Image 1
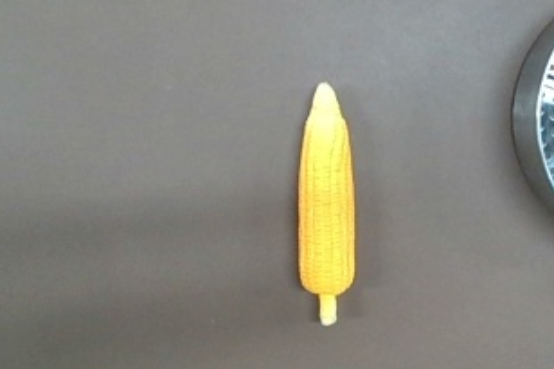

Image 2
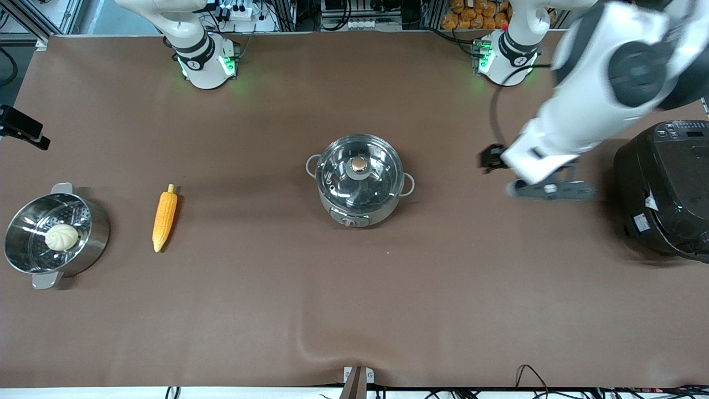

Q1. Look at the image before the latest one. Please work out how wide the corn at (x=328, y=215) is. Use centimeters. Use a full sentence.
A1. In reality, the corn at (x=328, y=215) is 4.9 centimeters wide.

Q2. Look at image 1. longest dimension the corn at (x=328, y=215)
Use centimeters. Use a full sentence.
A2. Lengthwise, the corn at (x=328, y=215) comes in at around 21.3 centimeters.

